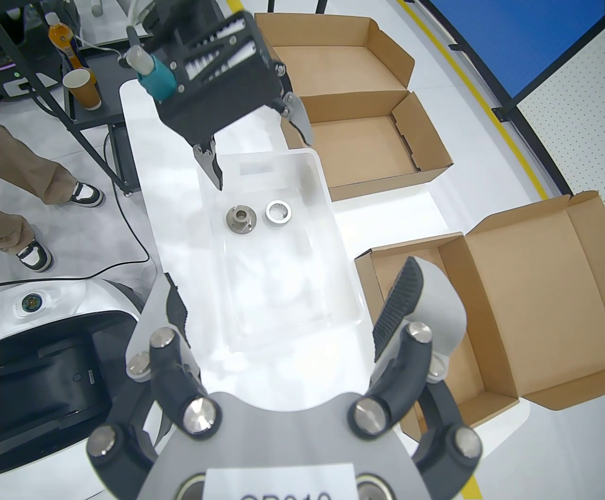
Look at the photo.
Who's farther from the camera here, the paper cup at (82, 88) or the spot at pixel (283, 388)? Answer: The paper cup at (82, 88)
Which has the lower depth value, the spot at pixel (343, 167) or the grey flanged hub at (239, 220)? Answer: The grey flanged hub at (239, 220)
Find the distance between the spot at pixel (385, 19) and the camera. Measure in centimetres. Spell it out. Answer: One hundred fifty-one centimetres
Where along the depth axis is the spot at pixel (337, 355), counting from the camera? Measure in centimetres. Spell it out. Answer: Forty centimetres
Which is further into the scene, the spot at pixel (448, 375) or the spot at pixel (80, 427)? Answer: The spot at pixel (80, 427)
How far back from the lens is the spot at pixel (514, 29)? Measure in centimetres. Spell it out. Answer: One hundred fourteen centimetres
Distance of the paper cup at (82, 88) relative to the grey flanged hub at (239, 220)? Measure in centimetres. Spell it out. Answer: Sixty-seven centimetres
